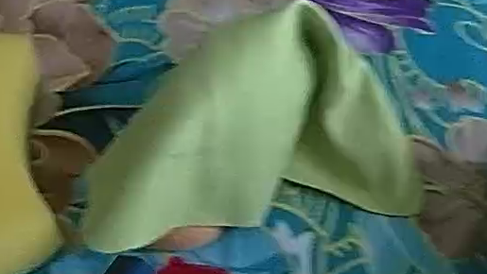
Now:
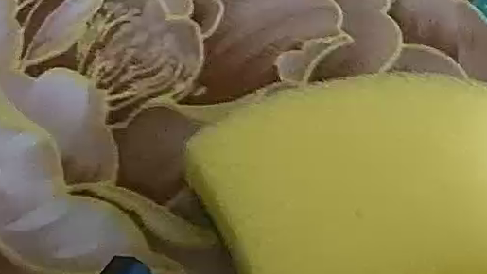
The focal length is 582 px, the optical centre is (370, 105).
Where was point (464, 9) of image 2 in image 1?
[80, 9]
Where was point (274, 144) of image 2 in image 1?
out of view
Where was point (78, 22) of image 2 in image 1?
out of view
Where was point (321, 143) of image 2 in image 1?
out of view
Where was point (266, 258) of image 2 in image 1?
out of view
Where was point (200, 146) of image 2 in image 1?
out of view
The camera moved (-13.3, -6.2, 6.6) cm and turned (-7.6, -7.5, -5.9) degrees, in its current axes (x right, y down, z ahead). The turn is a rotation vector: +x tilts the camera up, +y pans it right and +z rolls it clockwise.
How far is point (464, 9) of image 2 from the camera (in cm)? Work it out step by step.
Match in image 1: (80, 9)
Lens distortion: too large to triangulate
Depth by eye ≈ 19.8 cm
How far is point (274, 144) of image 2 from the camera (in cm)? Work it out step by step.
Match in image 1: out of view, so can't triangulate
Depth by eye ≈ 12.2 cm
